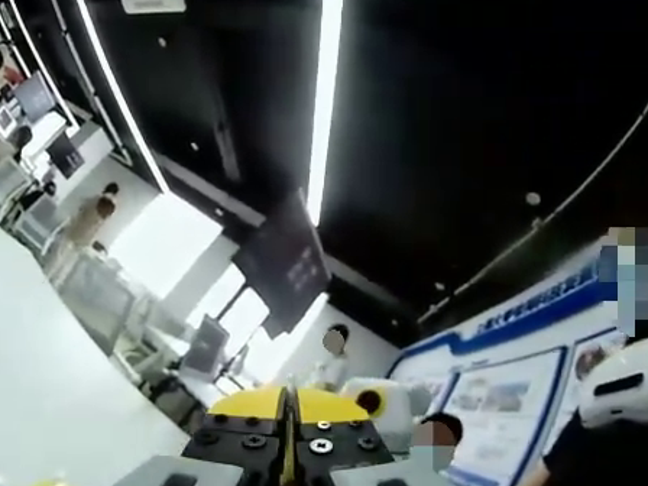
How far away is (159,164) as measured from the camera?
429.9cm

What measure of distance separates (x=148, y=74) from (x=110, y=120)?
2.41 meters

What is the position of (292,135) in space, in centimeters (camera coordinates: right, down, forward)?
(-26.7, -97.5, 264.9)

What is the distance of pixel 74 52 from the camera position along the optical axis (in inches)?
112.12

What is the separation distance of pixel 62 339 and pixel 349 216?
284.7 cm

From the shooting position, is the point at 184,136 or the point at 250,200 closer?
the point at 184,136

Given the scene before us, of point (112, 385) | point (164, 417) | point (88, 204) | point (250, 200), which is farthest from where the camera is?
point (250, 200)

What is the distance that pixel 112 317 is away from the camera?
4.309 ft

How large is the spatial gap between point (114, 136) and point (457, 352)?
6.29 m

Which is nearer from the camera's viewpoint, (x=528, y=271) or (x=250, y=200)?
(x=528, y=271)

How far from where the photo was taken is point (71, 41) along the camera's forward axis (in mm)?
2648

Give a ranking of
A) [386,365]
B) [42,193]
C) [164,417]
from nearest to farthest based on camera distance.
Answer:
[164,417] < [42,193] < [386,365]

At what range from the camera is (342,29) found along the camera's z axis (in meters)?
1.35

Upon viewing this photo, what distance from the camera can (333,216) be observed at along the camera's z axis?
3326 mm

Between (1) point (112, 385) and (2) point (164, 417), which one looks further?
(2) point (164, 417)

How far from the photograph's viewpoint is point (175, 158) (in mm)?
4077

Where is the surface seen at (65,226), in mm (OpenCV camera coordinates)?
(-2731, -184, 2407)

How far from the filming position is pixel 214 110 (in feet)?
8.97

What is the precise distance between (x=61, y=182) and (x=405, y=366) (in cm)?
653.7

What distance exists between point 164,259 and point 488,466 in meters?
5.10

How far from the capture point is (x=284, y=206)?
3.324 feet

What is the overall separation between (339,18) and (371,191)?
5.409 feet

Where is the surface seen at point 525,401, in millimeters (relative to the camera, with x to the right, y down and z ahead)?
(1163, 870, 1274)
